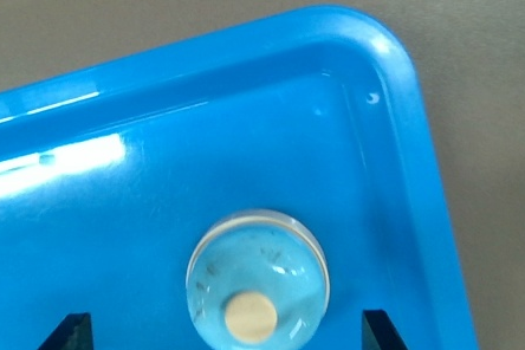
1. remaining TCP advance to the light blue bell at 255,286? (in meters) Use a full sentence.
The forward distance from the fingertips along the gripper's axis to the light blue bell at 255,286 is 0.016 m.
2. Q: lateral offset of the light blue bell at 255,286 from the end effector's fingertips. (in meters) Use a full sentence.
Seen from the wrist camera, the light blue bell at 255,286 is offset from the fingertips by 0.011 m right.
